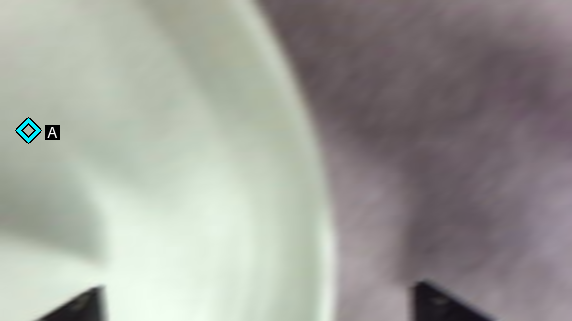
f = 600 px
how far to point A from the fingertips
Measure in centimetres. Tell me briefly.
My estimate: 7.1 centimeters.

